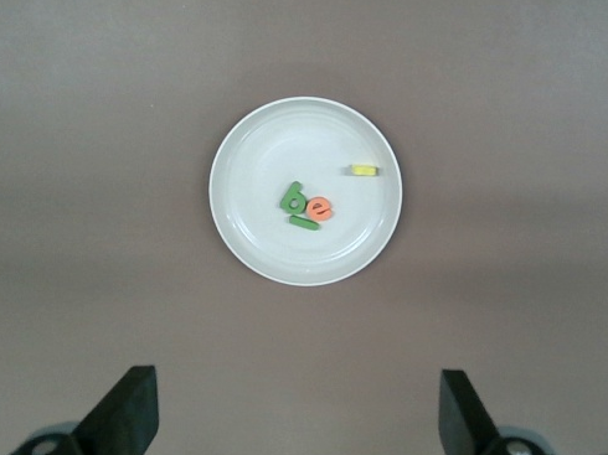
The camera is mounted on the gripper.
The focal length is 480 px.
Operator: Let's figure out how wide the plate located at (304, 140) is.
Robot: Approximately 0.197 meters.
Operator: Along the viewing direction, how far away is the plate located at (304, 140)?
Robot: Approximately 0.498 meters.
